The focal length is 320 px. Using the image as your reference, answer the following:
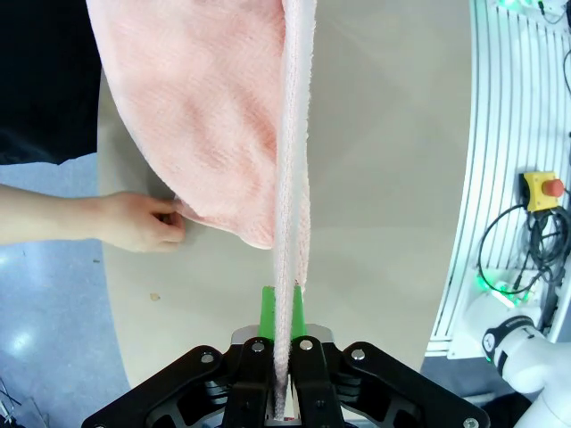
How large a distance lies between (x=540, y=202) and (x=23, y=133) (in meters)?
0.937

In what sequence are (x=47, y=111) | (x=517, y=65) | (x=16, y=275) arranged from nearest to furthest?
(x=47, y=111) < (x=517, y=65) < (x=16, y=275)

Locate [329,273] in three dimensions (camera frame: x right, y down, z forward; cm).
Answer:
(7.1, 8.4, 49.9)

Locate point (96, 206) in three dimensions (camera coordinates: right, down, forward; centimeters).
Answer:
(-25.2, -1.8, 38.6)

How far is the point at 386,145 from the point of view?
0.447m

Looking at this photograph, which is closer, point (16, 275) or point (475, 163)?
point (475, 163)

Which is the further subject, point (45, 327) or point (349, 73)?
point (45, 327)

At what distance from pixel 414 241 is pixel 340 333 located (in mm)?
198

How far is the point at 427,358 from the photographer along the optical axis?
5.456 ft

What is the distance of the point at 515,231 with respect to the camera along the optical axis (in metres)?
0.601

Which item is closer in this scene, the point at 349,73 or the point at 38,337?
the point at 349,73

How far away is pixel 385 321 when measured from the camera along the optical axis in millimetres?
514

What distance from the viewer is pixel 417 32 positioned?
1.316 feet

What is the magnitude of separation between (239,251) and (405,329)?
12.40 inches

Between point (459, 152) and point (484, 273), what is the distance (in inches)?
13.40

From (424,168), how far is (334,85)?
182 millimetres

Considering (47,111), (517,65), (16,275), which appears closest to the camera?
(47,111)

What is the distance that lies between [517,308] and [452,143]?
40.1cm

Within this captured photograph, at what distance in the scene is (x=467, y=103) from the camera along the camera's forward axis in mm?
421

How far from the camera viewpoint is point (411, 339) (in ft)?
1.707

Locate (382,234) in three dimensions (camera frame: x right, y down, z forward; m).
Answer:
(0.149, 0.024, 0.479)

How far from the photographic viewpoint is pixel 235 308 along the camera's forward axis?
20.64 inches

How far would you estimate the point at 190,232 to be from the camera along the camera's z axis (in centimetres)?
49.7
